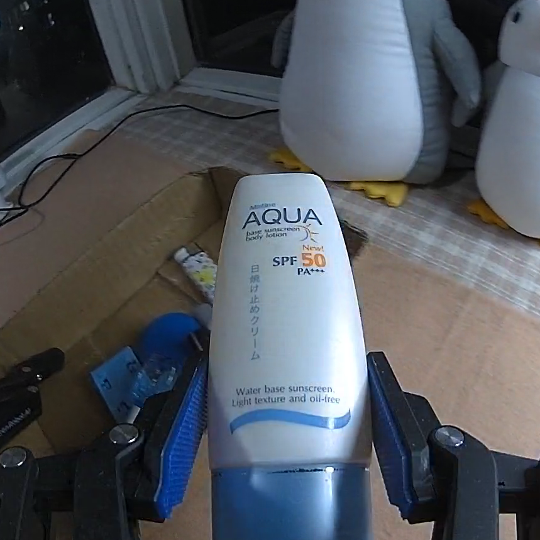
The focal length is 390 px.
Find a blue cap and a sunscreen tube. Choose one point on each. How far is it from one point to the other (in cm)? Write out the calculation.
Blue cap: pixel (281, 520), depth ~ 7.5 cm
Sunscreen tube: pixel (288, 404), depth ~ 9.0 cm
Offset across the image ~ 2.5 cm
Depth offset = 9.0 - 7.5 = 1.5 cm
Total distance = sqrt(offset across the image**2 + depth offset**2) = sqrt(2.5**2 + 1.5**2) = 2.9 cm
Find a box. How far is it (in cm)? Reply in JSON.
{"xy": [93, 310], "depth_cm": 28.5}
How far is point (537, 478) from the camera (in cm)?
6.1
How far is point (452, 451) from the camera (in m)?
0.067
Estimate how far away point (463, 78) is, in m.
0.268
